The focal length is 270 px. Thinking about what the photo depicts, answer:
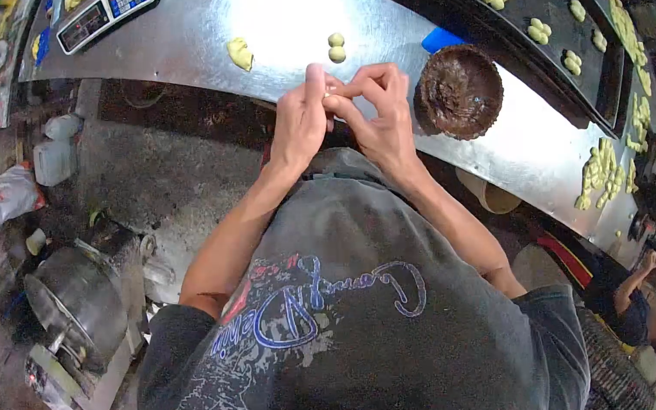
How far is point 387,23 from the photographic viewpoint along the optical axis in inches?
18.41

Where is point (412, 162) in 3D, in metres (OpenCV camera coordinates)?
(0.101, -0.053, 0.309)

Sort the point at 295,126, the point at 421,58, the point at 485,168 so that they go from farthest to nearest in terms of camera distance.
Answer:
the point at 485,168
the point at 421,58
the point at 295,126

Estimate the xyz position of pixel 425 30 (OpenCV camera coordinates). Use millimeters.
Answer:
(208, -392, 467)

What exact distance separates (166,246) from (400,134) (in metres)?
1.665

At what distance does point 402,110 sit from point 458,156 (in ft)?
1.277

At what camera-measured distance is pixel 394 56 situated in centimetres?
49.4

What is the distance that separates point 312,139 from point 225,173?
125.6cm

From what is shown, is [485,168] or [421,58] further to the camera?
[485,168]

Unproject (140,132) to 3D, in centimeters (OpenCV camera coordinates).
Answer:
(-104.4, -42.0, 116.6)

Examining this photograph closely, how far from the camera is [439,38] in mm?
469

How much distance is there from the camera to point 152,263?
145.6 centimetres

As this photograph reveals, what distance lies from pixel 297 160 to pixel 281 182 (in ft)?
0.106

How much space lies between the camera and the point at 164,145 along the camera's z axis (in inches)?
48.72

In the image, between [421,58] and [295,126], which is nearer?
[295,126]

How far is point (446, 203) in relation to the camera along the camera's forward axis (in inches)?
13.00

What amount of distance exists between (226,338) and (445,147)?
23.24 inches

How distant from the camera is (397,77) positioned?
0.274 metres

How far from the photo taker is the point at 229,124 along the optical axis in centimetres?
129.6

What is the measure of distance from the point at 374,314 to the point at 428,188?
19.7cm

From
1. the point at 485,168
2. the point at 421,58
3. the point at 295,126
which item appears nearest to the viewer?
the point at 295,126

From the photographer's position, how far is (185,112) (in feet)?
3.905
